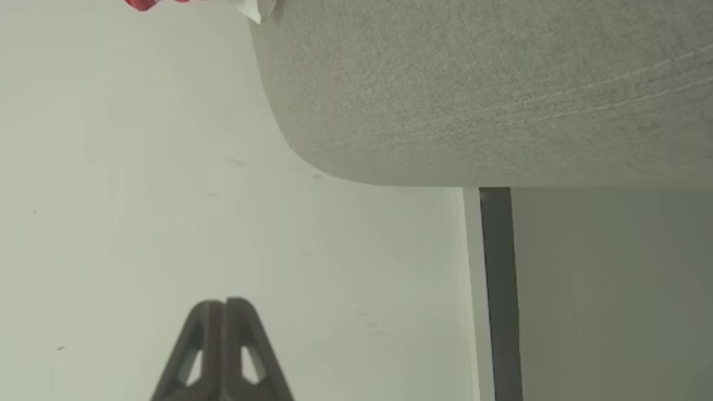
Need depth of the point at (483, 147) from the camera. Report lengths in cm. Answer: 24.2 cm
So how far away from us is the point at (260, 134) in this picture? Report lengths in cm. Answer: 64.6 cm
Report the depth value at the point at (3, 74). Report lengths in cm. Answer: 54.5 cm
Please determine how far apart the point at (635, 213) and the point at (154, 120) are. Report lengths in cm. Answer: 49.8 cm
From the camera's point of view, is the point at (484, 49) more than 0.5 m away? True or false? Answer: False
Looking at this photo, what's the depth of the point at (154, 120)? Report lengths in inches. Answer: 23.7 in
